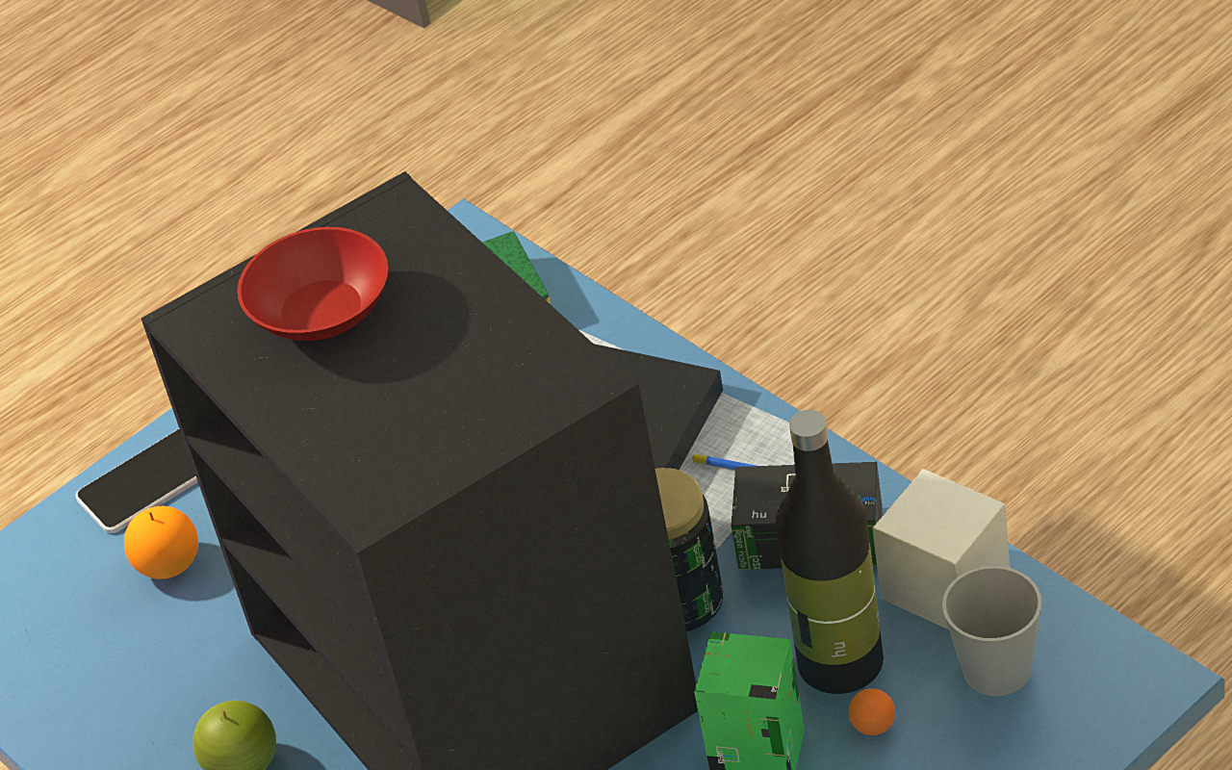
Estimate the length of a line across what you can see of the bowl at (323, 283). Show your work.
Physical size ≈ 11.8 cm
Edges: (239, 283), (384, 283)
Size in the image = 384 - 239 = 145 px
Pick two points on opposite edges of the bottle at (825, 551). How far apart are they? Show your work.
Physical size ≈ 7.5 cm
Edges: (780, 558), (869, 545)
Size in the image = sqrt((869 - 780)^2 + (558 - 545)^2) = 90 px
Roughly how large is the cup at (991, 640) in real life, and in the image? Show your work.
Physical size ≈ 11.1 cm
Edges: (991, 566), (991, 695)
Size in the image = 695 - 566 = 129 px
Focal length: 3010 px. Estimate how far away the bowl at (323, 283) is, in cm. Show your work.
Depth = focal length * physical size / size in the image = 3010 * 11.8 / 145 = 245.0 cm
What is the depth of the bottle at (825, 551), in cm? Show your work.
Depth = focal length * physical size / size in the image = 3010 * 7.5 / 90 = 250.8 cm
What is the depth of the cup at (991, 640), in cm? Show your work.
Depth = focal length * physical size / size in the image = 3010 * 11.1 / 129 = 259.0 cm
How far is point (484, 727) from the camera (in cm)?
246.1
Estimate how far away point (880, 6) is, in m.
4.257
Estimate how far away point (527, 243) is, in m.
3.088
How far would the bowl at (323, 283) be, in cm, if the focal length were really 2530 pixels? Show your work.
Depth = focal length * physical size / size in the image = 2530 * 11.8 / 145 = 205.9 cm
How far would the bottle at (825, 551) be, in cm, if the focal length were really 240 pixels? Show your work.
Depth = focal length * physical size / size in the image = 240 * 7.5 / 90 = 20.0 cm
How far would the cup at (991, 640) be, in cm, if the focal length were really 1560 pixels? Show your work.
Depth = focal length * physical size / size in the image = 1560 * 11.1 / 129 = 134.2 cm
